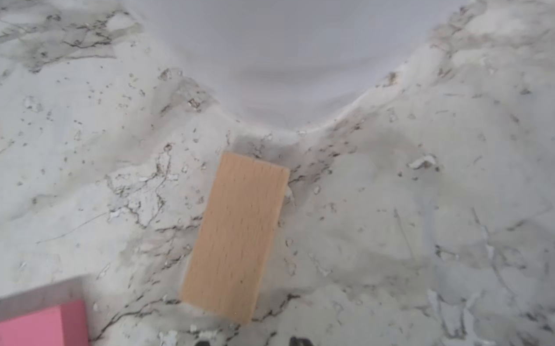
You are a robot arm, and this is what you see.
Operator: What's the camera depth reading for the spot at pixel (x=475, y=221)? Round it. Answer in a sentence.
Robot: The camera sees the spot at pixel (x=475, y=221) at a depth of 13 cm.
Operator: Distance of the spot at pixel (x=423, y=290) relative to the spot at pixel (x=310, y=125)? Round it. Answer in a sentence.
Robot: The vector from the spot at pixel (x=310, y=125) to the spot at pixel (x=423, y=290) has a length of 8 cm.
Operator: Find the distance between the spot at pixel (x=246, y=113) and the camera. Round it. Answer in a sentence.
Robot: The depth of the spot at pixel (x=246, y=113) is 14 cm.
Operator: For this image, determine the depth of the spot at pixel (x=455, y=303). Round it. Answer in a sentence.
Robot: The z-distance from the camera to the spot at pixel (x=455, y=303) is 12 cm.
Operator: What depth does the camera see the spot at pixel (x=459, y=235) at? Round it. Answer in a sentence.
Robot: In camera coordinates, the spot at pixel (x=459, y=235) has a depth of 13 cm.
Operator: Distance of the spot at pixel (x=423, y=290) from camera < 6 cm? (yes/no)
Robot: no
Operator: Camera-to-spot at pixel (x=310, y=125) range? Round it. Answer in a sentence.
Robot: The camera sees the spot at pixel (x=310, y=125) at a depth of 14 cm.
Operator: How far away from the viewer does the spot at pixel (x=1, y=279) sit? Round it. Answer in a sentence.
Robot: The distance between the camera and the spot at pixel (x=1, y=279) comes out to 12 cm.
